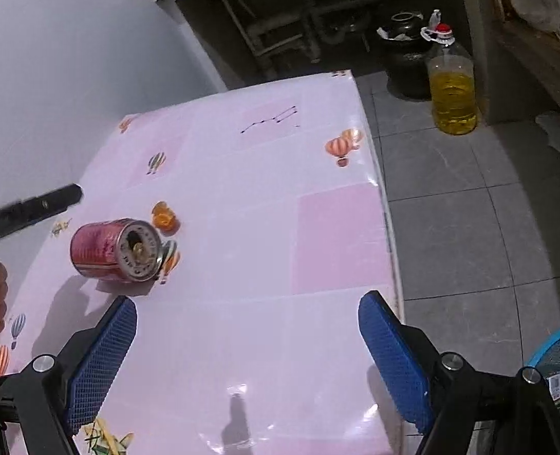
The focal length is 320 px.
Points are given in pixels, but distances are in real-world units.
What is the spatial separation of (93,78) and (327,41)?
1019 mm

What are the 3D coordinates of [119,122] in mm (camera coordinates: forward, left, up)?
(725, 421, 278)

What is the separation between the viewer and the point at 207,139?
1.412ft

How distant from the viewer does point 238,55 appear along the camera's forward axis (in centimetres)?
131.9

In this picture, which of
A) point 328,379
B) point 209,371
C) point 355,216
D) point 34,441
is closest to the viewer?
point 34,441

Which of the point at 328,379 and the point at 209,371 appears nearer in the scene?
the point at 328,379

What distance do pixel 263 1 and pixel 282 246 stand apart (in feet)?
4.844

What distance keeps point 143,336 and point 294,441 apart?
16.5cm

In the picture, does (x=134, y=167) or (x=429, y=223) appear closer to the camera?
(x=134, y=167)

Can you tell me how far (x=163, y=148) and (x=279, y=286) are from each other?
1.146ft

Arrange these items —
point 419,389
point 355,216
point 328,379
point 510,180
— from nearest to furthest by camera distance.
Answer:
point 419,389
point 328,379
point 355,216
point 510,180

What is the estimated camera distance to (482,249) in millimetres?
639

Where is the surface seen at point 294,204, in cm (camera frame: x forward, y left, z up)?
(28.4, -1.3, 2.1)

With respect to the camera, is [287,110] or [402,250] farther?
[402,250]

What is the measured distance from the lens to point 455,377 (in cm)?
6.7

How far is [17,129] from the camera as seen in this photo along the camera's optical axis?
0.448m

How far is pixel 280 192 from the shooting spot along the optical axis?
300 millimetres

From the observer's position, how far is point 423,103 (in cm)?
103.0

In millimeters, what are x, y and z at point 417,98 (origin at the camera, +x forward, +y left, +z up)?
(1046, -536, 479)

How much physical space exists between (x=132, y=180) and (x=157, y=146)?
0.259 ft

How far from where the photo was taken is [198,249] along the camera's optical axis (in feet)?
0.970

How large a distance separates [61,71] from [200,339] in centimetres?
70.8

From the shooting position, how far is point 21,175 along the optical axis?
46.2cm
